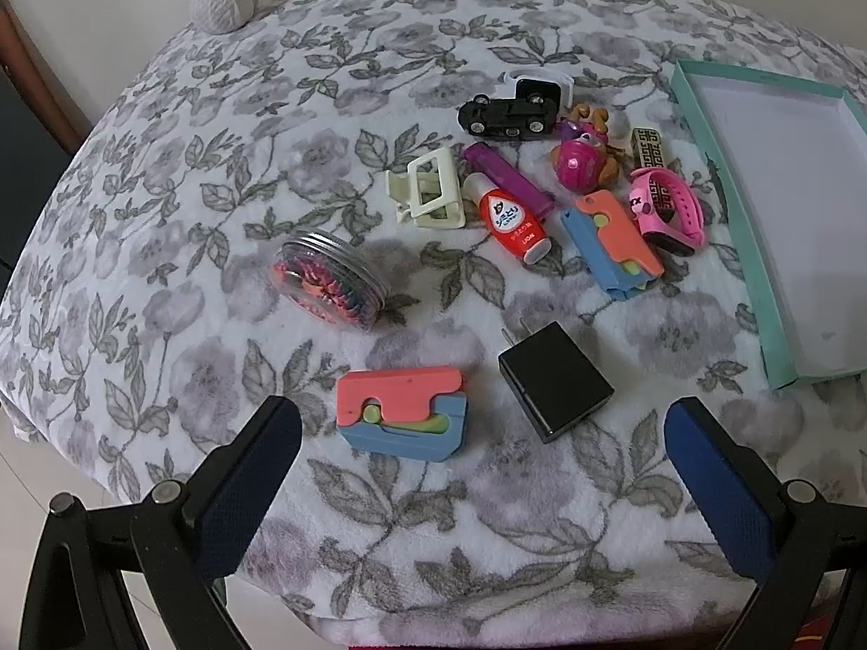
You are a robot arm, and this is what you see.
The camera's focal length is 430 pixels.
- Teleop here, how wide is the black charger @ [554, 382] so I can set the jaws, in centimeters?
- 4.2 cm wide.
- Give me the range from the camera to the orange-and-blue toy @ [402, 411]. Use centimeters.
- Maybe 21.7 cm.
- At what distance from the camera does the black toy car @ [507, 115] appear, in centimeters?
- It's about 30.9 cm away.
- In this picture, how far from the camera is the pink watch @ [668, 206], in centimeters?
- That's 27.2 cm.
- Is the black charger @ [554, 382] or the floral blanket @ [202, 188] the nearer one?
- The black charger, I think.
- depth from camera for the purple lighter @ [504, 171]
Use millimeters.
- It's roughly 300 mm from the lens.
